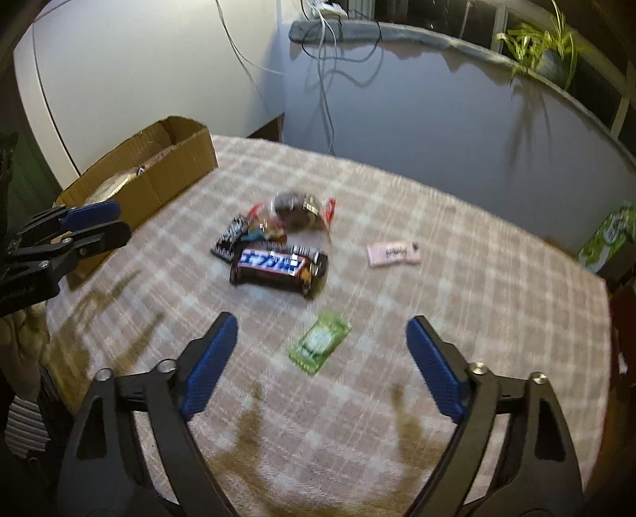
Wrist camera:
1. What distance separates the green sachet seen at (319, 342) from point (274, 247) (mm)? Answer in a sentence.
The distance of the green sachet seen at (319, 342) from point (274, 247) is about 85 millimetres.
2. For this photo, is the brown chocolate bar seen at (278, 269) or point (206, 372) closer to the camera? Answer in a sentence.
Of the brown chocolate bar seen at (278, 269) and point (206, 372), the one in front from the camera's view is point (206, 372).
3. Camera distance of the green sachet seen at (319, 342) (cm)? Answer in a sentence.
The green sachet seen at (319, 342) lies at roughly 17.2 centimetres from the camera.
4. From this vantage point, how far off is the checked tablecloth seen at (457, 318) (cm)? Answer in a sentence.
Looking through the camera, the checked tablecloth seen at (457, 318) is about 17.8 centimetres away.
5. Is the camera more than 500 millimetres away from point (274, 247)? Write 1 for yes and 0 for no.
0
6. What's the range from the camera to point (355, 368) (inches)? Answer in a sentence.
From where the picture was taken, point (355, 368) is about 6.3 inches away.
